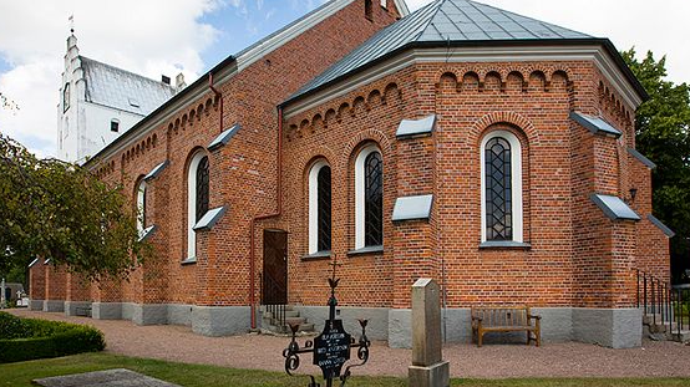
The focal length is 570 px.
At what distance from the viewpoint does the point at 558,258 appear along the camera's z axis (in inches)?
508

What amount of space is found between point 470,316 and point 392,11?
538 inches

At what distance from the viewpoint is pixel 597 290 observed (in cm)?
1244

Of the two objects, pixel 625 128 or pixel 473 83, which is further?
pixel 625 128

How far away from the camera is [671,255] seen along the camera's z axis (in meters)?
34.1

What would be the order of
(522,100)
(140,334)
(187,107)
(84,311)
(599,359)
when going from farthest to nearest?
(84,311) > (187,107) > (140,334) > (522,100) > (599,359)

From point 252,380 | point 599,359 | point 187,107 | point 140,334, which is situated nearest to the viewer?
point 252,380

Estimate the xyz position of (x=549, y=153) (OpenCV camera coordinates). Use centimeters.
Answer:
(459, -90, 1323)

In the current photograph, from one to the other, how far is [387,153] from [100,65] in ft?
102

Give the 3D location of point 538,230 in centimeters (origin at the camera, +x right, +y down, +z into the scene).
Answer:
(428, 83, 1303)

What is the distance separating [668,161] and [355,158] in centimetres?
1902

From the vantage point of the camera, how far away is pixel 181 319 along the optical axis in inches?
730

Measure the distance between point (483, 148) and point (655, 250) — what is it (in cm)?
636

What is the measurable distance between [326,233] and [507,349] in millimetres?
5821

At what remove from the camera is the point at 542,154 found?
13.2 meters

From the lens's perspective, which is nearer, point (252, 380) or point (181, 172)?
point (252, 380)

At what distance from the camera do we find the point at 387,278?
13564 millimetres

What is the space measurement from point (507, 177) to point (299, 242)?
19.5 ft

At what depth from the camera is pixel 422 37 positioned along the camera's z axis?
1383 centimetres

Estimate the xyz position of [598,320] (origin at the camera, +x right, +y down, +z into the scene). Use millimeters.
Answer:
(5248, 2638, 12303)

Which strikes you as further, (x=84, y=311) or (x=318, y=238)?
(x=84, y=311)

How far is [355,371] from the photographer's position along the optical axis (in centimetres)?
938

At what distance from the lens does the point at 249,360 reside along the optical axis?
10892mm
